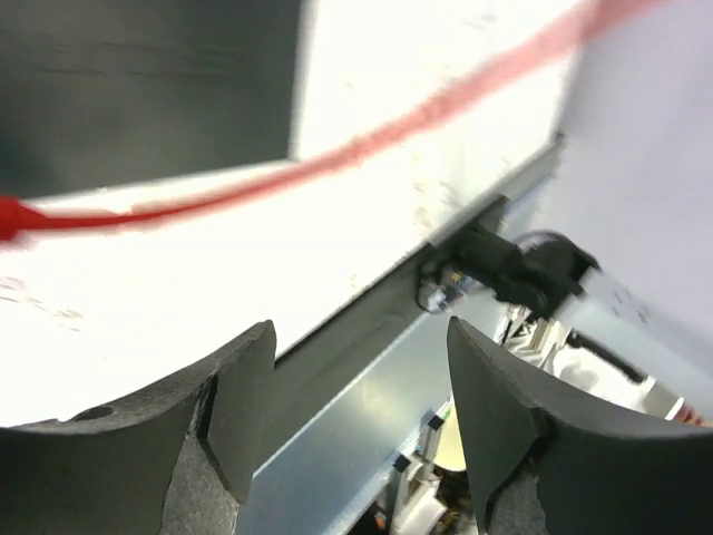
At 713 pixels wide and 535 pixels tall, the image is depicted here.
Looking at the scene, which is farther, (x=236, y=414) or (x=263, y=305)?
(x=263, y=305)

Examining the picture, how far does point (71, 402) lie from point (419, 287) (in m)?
0.36

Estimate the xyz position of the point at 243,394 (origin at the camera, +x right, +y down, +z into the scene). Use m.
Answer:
(-0.029, 0.030, 0.104)

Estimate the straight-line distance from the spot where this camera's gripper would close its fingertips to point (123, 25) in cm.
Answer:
13.2

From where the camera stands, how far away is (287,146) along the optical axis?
233mm

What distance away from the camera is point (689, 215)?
0.65 meters

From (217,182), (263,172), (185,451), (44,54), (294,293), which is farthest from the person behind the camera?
(294,293)

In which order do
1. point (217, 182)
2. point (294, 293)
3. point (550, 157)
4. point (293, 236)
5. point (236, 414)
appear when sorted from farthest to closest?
point (550, 157), point (294, 293), point (293, 236), point (217, 182), point (236, 414)

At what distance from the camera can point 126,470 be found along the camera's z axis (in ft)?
0.18

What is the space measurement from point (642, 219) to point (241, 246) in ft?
2.24

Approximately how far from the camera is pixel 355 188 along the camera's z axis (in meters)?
0.34

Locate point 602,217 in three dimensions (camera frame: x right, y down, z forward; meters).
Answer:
(0.410, -0.088, 0.743)

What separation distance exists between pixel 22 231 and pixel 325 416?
372mm

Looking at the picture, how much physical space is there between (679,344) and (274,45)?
460 mm

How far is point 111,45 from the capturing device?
0.490 ft

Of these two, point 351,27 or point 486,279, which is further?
point 486,279

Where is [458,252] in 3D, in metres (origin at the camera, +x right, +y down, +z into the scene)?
(0.117, -0.021, 0.537)

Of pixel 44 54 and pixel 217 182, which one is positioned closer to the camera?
pixel 44 54

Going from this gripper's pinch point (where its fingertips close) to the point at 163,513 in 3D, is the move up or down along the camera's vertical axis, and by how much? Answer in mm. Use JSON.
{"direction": "down", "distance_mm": 20}

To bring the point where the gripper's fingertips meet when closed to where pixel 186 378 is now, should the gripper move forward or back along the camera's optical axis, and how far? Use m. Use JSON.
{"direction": "back", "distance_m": 0.058}

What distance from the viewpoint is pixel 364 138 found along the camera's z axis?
0.32 metres

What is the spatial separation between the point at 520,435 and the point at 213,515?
0.198 ft

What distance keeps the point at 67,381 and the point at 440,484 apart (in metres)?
1.04

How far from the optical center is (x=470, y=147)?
459mm

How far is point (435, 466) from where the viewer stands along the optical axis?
1046mm

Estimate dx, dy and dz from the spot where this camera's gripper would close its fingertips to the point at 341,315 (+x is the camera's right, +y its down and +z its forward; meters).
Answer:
(-0.019, 0.026, 0.268)

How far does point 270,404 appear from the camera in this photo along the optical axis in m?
0.38
